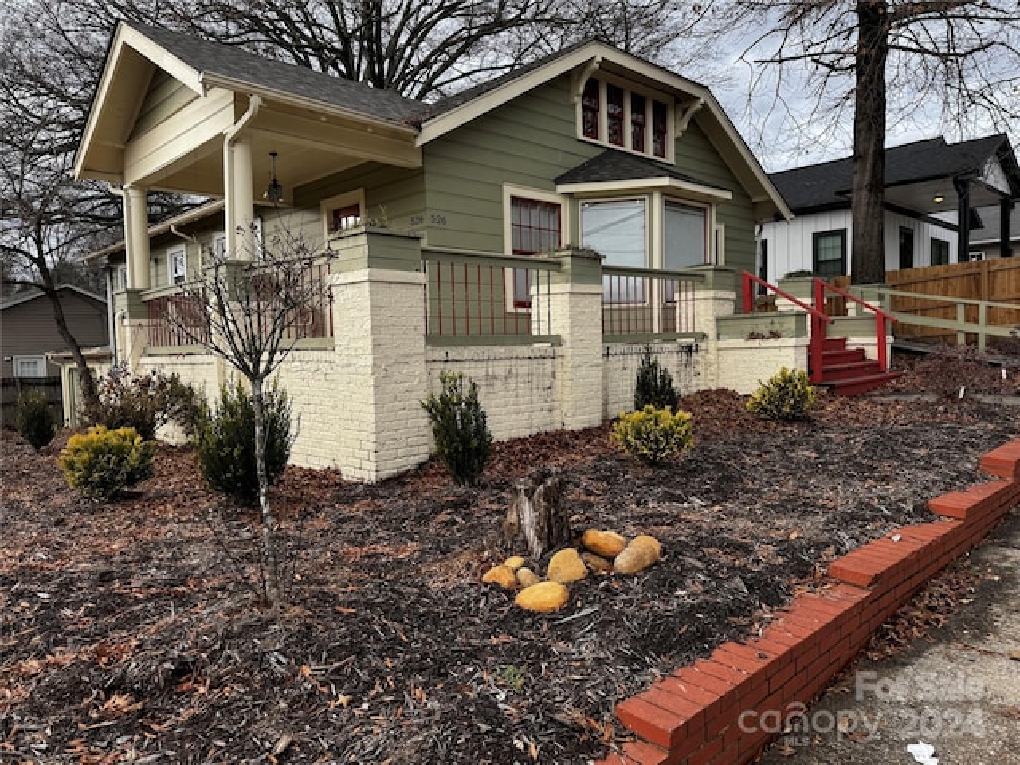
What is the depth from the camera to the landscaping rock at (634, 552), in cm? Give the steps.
Edges: (615, 573), (652, 536)
Real size across the line of sight: about 26.9 cm
Size in pixels = sqrt((652 - 615)^2 + (573 - 536)^2) = 52 px
Focal length: about 690 px
Distance = focal length * real size / size in pixels = 690 * 26.9 / 52 = 356.9 cm
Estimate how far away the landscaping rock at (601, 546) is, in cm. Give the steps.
Edges: (582, 534), (623, 550)
Real size across the line of sight: about 23.0 cm
Size in pixels = sqrt((623 - 582)^2 + (550 - 534)^2) = 44 px
Distance = focal length * real size / size in pixels = 690 * 23.0 / 44 = 360.7 cm
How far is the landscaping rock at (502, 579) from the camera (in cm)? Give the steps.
Edges: (483, 575), (517, 584)
Real size across the line of sight: about 17.9 cm
Size in pixels = sqrt((517 - 483)^2 + (584 - 575)^2) = 35 px
Distance = focal length * real size / size in pixels = 690 * 17.9 / 35 = 352.9 cm
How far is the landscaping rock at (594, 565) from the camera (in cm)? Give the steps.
Edges: (580, 557), (612, 569)
Real size across the line of sight: about 17.2 cm
Size in pixels = sqrt((612 - 580)^2 + (569 - 557)^2) = 34 px
Distance = focal length * real size / size in pixels = 690 * 17.2 / 34 = 349.1 cm
